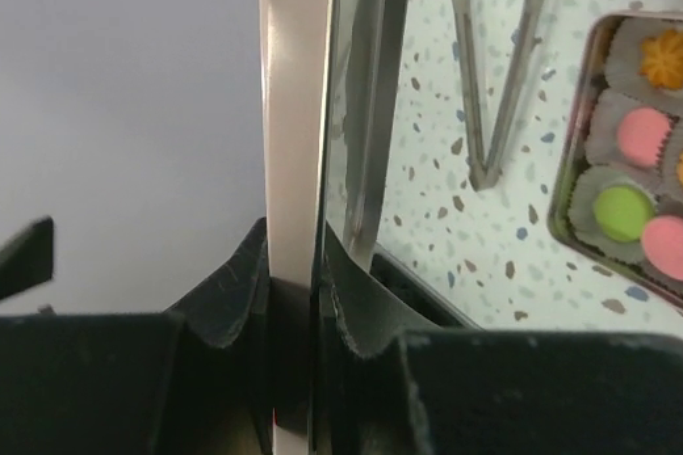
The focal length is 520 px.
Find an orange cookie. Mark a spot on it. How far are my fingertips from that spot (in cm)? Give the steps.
Where the fingertips would meet: pixel (293, 226), depth ≈ 14.9 cm
Orange cookie: pixel (671, 54), depth ≈ 34.9 cm
Forward = object depth − fingertip depth = 34.9 − 14.9 = 20.0 cm
Right of the fingertips ≈ 25.7 cm
Down from the fingertips ≈ -9.3 cm
Straight-line distance = √(forward² + right² + down²) = √(20.0² + 25.7² + (-9.3)²) = 33.9 cm
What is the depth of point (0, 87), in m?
0.68
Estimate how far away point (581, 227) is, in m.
0.42
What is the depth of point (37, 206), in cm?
75.1
